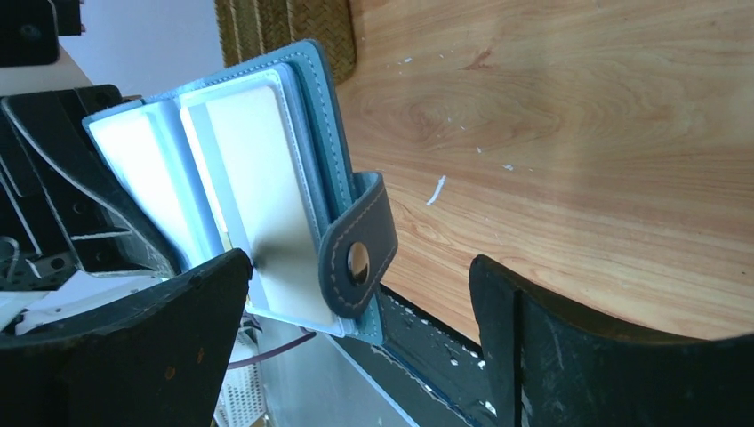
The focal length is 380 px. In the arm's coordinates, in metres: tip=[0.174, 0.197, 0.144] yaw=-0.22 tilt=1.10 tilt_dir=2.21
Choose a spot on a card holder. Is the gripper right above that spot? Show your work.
Card holder: pixel (247, 184)
Going straight down, the gripper lands at: (357, 257)
Gap right in the image ≈ -0.016 m
Gap up in the image ≈ 0.031 m
Image right, in the arm's axes = (cos(yaw), sin(yaw)) = (cos(-0.22), sin(-0.22)) = (0.976, -0.218)
Image up, in the arm's axes = (-sin(yaw), cos(yaw)) = (0.218, 0.976)
Move = gap right × image right + gap up × image up = -0.016 × (0.976, -0.218) + 0.031 × (0.218, 0.976) = (-0.009, 0.034) m
Target = tip + move = (0.174, 0.197) + (-0.009, 0.034) = (0.165, 0.231) m
Length of the move = √((-0.009)² + 0.034²) = 0.035 m
Lined up (within 0.02 m)? 0.035 ≥ 0.02, so no
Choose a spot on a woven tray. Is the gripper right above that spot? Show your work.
Woven tray: pixel (262, 24)
Going straight down, the gripper lands at: (357, 257)
Gap right in the image ≈ -0.321 m
Gap up in the image ≈ 0.149 m
Image right, in the arm's axes = (cos(yaw), sin(yaw)) = (cos(-0.22), sin(-0.22)) = (0.976, -0.218)
Image up, in the arm's axes = (-sin(yaw), cos(yaw)) = (0.218, 0.976)
Move = gap right × image right + gap up × image up = -0.321 × (0.976, -0.218) + 0.149 × (0.218, 0.976) = (-0.281, 0.215) m
Target = tip + move = (0.174, 0.197) + (-0.281, 0.215) = (-0.107, 0.412) m
Length of the move = √((-0.281)² + 0.215²) = 0.354 m
Lined up (within 0.02 m)? 0.354 ≥ 0.02, so no
